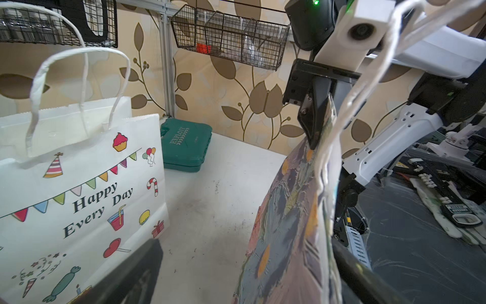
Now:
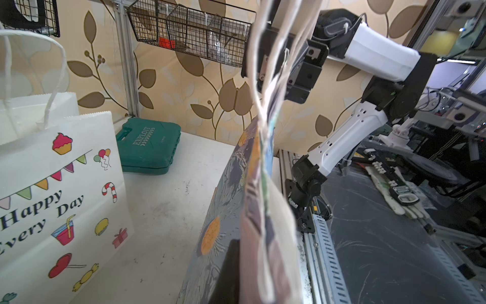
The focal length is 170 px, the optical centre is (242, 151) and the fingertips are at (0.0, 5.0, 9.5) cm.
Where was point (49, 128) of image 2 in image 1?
[111, 128]
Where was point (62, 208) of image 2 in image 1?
[117, 198]
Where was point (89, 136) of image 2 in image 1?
[140, 136]
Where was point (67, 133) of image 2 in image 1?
[124, 133]
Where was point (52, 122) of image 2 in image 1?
[114, 123]
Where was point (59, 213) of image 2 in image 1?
[114, 202]
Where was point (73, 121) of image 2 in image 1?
[129, 122]
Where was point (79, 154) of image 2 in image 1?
[131, 152]
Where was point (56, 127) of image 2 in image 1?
[117, 127]
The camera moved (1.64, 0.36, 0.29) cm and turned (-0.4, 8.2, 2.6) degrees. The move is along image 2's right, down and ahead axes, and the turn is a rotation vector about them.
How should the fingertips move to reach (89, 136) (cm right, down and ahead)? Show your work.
Same point in image 1: (140, 136)
Lens distortion: small
With the camera's turn undone = (140, 136) rotated by (0.4, -8.2, -2.6) degrees = (103, 139)
Shift in x = 103 - 89 = 14 px
Pixels from centre = 103 - 242 = -139 px
Depth = (focal length * move right - pixels from centre * move ahead) / shift = (170 * 1.64 - (-139) * 0.29) / 14 = (278.8 - (-40.31)) / 14 = 319.11 / 14 = 22.8 cm
Right of the camera = (x - centre x) * depth / focal length = (89 - 242) * 22.8 / 170 = -20.5 cm
Down from the camera = (y - centre y) * depth / focal length = (136 - 151) * 22.8 / 170 = -2.0 cm
From the fingertips = (right, down, depth) - fingertips = (-20.5, -2.0, 22.8) - (0.0, 5.0, 9.5) = (-20.5, -7.0, 13.3) cm
Between the fingers? no
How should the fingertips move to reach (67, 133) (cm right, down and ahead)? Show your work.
Same point in image 1: (124, 133)
Lens distortion: small
With the camera's turn undone = (124, 133) rotated by (0.4, -8.2, -2.6) degrees = (83, 136)
Shift in x = 83 - 67 = 16 px
Pixels from centre = 83 - 242 = -159 px
Depth = (focal length * move right - pixels from centre * move ahead) / shift = (170 * 1.64 - (-159) * 0.29) / 16 = (278.8 - (-46.11)) / 16 = 324.91 / 16 = 20.3 cm
Right of the camera ~ -21.0 cm
Down from the camera ~ -2.0 cm
From the fingertips = (right, down, depth) - fingertips = (-21.0, -2.0, 20.3) - (0.0, 5.0, 9.5) = (-21.0, -7.0, 10.8) cm
Between the fingers? no
